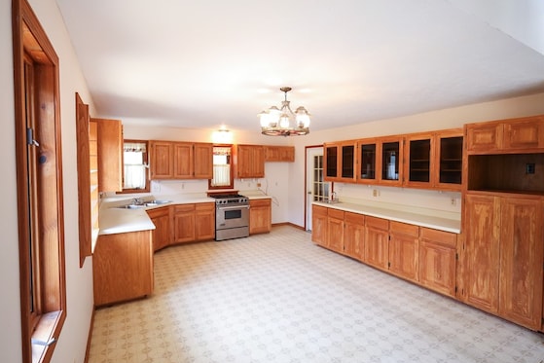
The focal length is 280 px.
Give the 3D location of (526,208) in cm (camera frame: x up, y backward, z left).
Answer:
(-27, -275, -252)

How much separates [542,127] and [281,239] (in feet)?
15.0

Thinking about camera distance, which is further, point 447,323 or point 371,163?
point 371,163

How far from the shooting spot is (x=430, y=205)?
4.17 m

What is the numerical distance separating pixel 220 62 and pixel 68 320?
203cm

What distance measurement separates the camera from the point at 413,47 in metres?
1.91

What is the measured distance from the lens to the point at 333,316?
305cm

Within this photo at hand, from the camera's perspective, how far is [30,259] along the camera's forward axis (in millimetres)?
1316

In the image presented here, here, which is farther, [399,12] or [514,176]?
[514,176]

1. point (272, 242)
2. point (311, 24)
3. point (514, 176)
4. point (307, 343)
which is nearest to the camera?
point (311, 24)

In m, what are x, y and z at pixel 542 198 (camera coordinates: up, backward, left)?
(-0.15, -2.64, -2.57)

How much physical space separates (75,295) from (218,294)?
75.8 inches

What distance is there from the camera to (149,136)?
581 centimetres

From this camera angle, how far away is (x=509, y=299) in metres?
2.89

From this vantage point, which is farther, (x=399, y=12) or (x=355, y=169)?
(x=355, y=169)

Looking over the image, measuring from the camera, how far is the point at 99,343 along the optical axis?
261cm

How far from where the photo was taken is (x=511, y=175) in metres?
3.33

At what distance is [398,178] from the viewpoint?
422 centimetres

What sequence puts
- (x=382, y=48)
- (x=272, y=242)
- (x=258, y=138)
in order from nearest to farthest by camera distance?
1. (x=382, y=48)
2. (x=272, y=242)
3. (x=258, y=138)

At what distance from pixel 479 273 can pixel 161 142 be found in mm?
5532

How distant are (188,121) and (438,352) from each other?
484 centimetres

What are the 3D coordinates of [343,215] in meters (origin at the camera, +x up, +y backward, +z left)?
(-0.60, -4.92, -1.25)

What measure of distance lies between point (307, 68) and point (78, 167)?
75.3 inches
